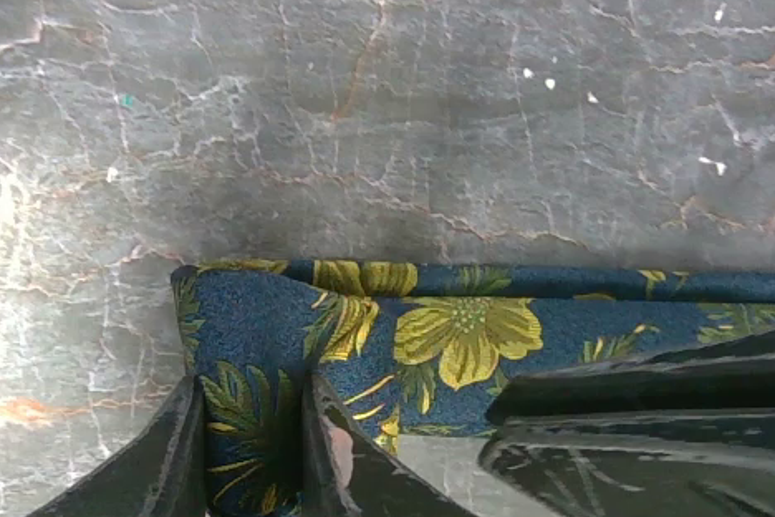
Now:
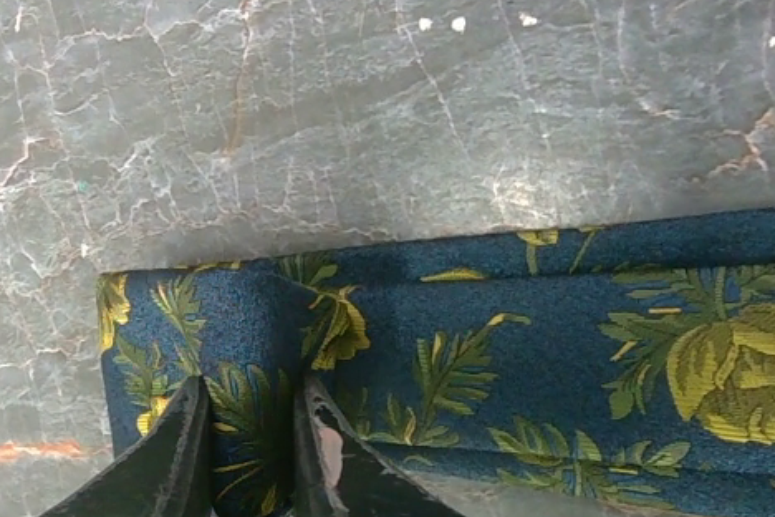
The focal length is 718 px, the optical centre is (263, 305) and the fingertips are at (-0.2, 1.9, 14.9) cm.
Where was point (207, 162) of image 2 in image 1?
[308, 121]
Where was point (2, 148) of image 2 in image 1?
out of view
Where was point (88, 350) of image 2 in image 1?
[89, 292]
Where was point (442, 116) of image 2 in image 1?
[526, 145]
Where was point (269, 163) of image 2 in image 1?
[375, 140]
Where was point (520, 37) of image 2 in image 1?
[585, 108]
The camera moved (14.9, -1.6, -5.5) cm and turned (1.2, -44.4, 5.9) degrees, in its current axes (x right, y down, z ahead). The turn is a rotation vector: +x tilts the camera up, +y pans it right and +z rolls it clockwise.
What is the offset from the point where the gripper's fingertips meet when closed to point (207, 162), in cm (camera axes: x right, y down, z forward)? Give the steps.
Same point in image 1: (308, 121)
Lens distortion: small
Corrected for the turn = (308, 121) rotated by (-1.2, 44.4, -5.9) degrees = (1019, 11)
Parallax in x = 1019 - 207 = 812 px
Pixels from centre = 1019 - 263 = 756 px
Depth = (focal length · move right - pixels from centre · move ahead) / parallax = (718 · 14.9 - 756 · (-5.5)) / 812 = (10698.2 - (-4158)) / 812 = 14856.2 / 812 = 18.3 cm
Right of the camera = (x - centre x) · depth / focal length = (207 - 263) · 18.3 / 718 = -1.4 cm
Down from the camera = (y - centre y) · depth / focal length = (162 - 305) · 18.3 / 718 = -3.6 cm
Offset = (right, down, depth) - fingertips = (-1.4, -3.6, 18.3) - (-0.2, 1.9, 14.9) = (-1.2, -5.5, 3.4) cm
Would closing now pinch that exact spot? no
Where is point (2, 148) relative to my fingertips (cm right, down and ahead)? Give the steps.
Same point in image 1: out of view, so can't triangulate
Depth by eye ≈ 22.6 cm
Right of the camera = (x - centre x) · depth / focal length = (2 - 263) · 22.6 / 718 = -8.2 cm
Down from the camera = (y - centre y) · depth / focal length = (148 - 305) · 22.6 / 718 = -4.9 cm
Offset = (right, down, depth) - fingertips = (-8.2, -4.9, 22.6) - (-0.2, 1.9, 14.9) = (-8.0, -6.8, 7.7) cm
Would closing now pinch that exact spot? no
